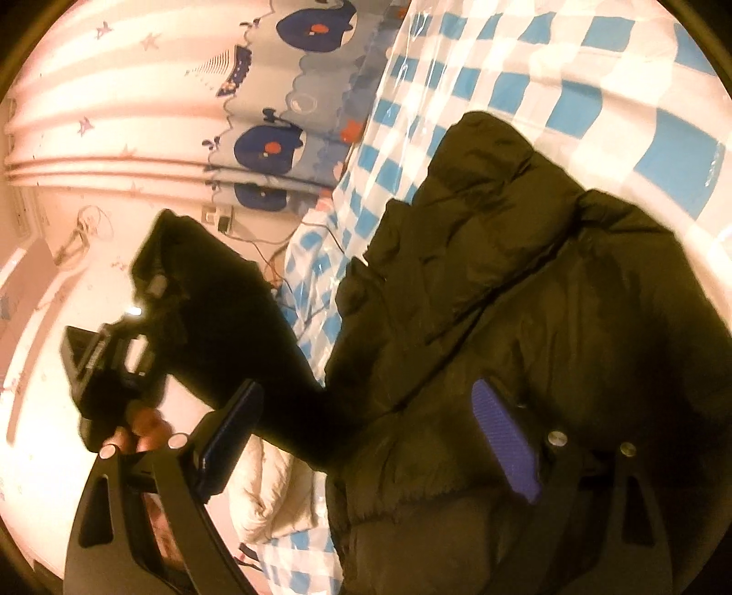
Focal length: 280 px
The z-distance from the camera to the spot at pixel (421, 227) is 11.3in.
Of the black puffer jacket near (526, 284) and the spot at pixel (453, 114), nearest the camera position is the black puffer jacket near (526, 284).
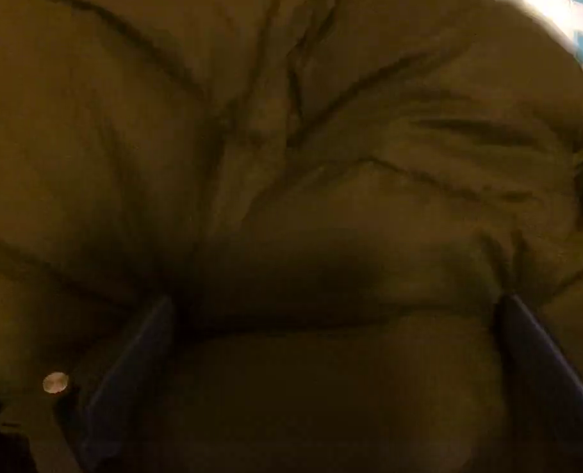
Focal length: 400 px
The z-distance from the camera to the spot at pixel (439, 175) is 4.7in.
